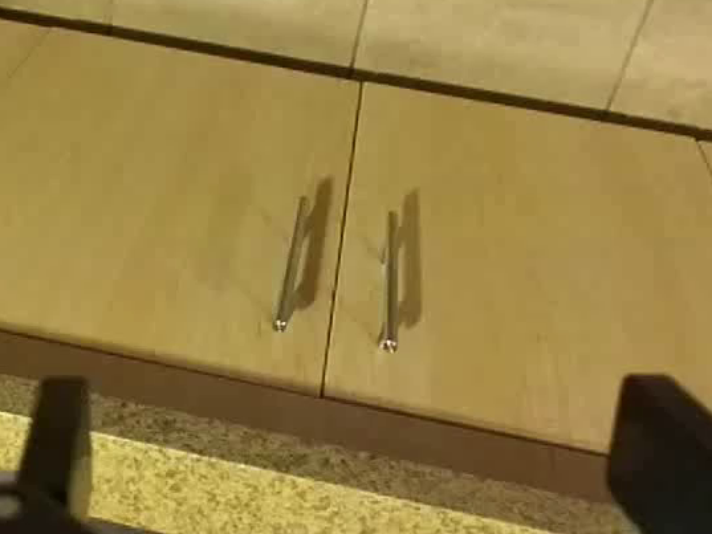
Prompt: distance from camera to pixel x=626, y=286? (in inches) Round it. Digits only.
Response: 39

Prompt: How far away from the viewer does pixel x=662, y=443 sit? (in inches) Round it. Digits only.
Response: 6

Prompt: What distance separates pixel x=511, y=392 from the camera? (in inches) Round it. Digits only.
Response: 33

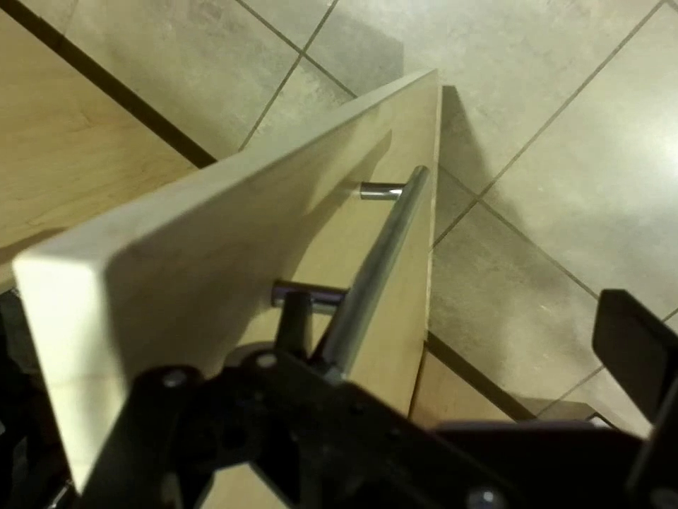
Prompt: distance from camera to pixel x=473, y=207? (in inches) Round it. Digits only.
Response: 32

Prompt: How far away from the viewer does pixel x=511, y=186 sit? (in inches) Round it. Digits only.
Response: 31

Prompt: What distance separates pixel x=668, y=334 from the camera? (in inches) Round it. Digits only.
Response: 5

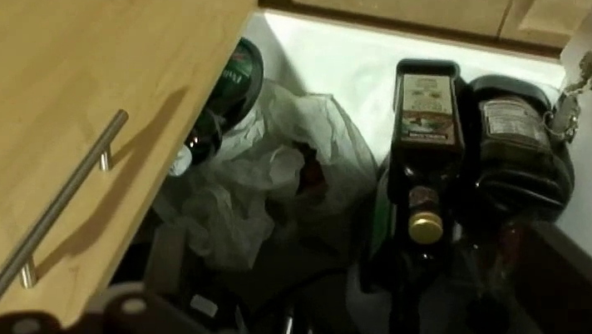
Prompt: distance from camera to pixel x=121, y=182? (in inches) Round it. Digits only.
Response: 18

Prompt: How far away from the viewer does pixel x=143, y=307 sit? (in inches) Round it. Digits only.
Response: 4

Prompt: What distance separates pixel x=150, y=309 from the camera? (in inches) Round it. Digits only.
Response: 4

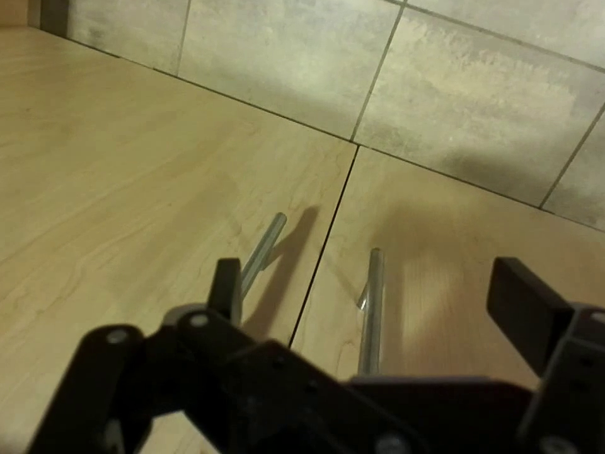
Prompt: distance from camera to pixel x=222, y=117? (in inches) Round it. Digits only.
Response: 26

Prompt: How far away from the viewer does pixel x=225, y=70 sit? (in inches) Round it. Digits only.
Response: 33

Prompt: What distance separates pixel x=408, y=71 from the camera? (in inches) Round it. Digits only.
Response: 31

